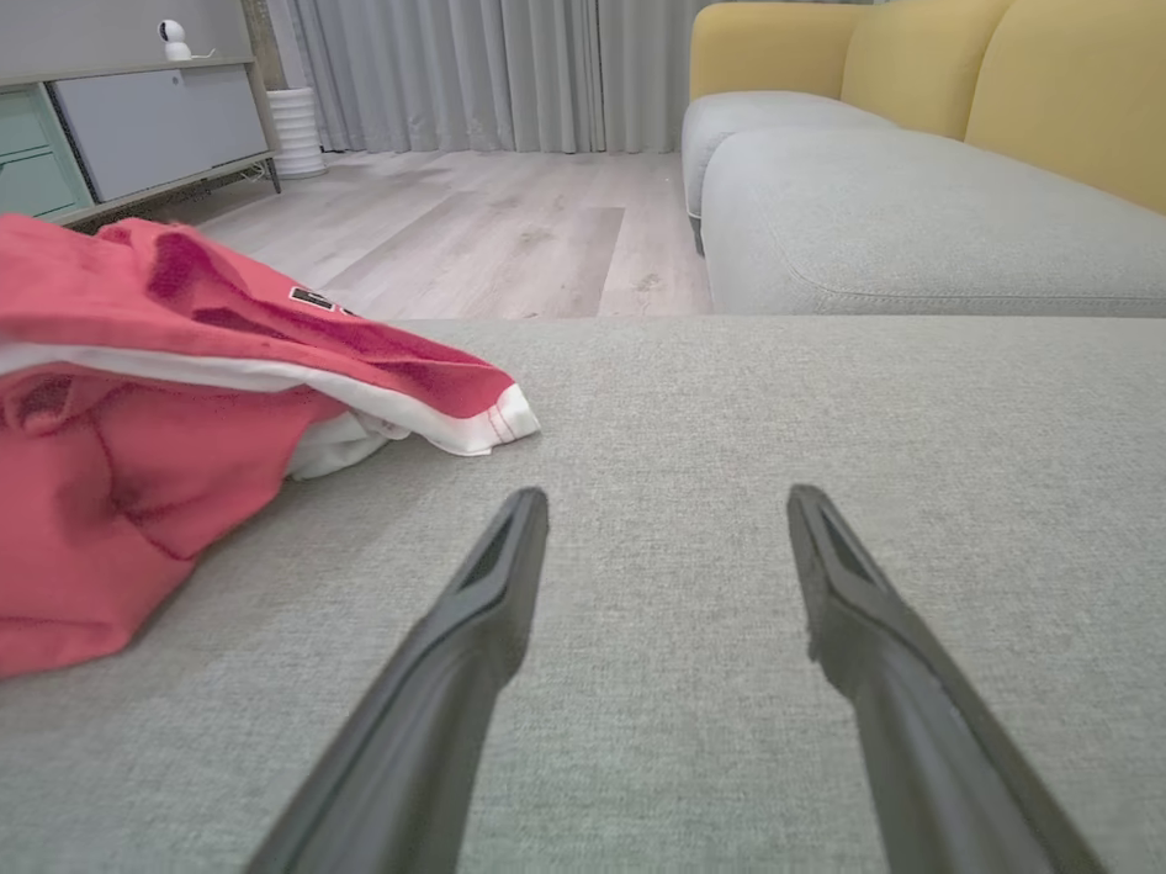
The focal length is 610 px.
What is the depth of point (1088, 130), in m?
0.992
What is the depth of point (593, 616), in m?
0.181
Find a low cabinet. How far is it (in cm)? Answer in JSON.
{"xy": [62, 134], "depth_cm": 150.7}
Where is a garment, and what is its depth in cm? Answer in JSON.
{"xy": [96, 418], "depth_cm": 18.0}
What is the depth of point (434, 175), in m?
2.779
